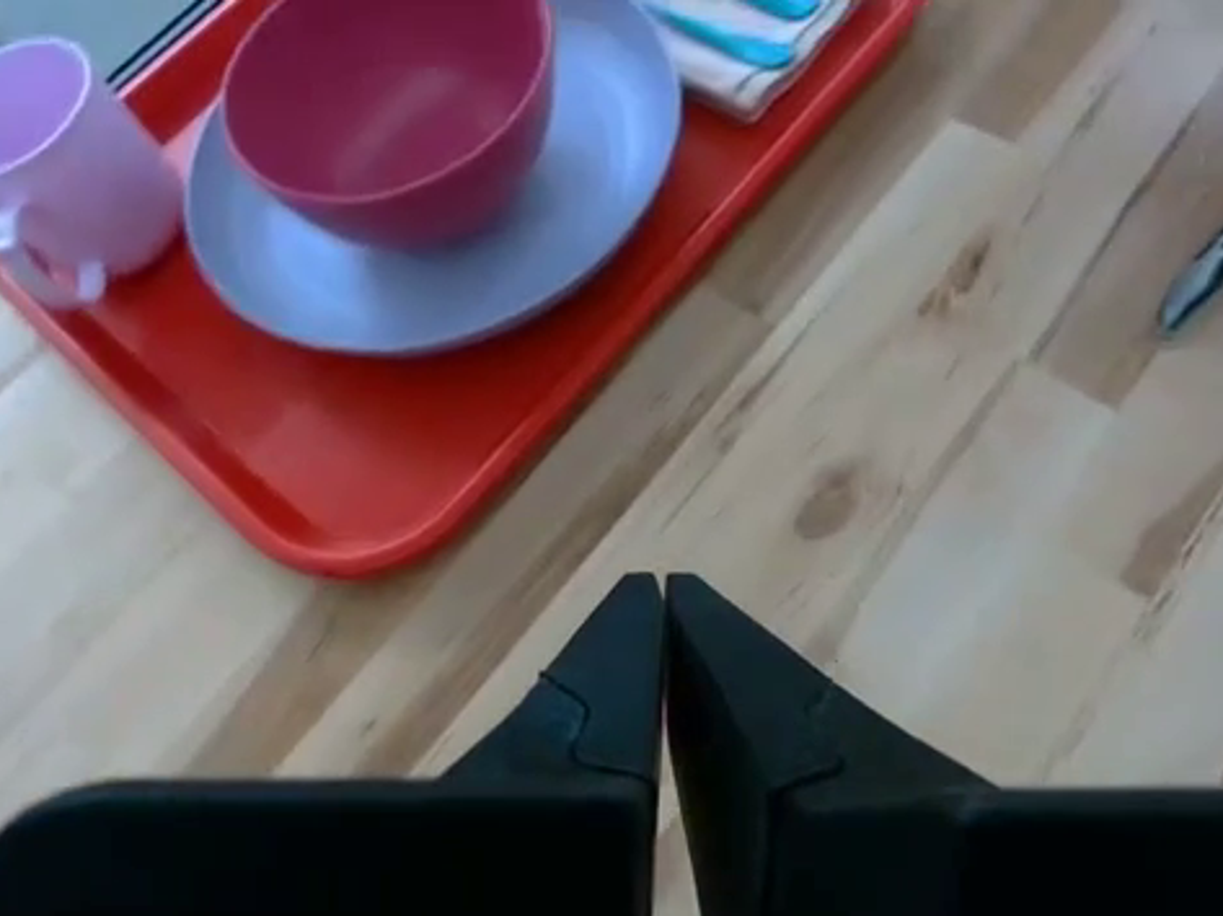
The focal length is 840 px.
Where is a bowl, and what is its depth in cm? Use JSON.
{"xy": [389, 91], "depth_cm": 41.8}
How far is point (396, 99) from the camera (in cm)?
42.0
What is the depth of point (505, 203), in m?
0.372
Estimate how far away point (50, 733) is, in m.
0.362
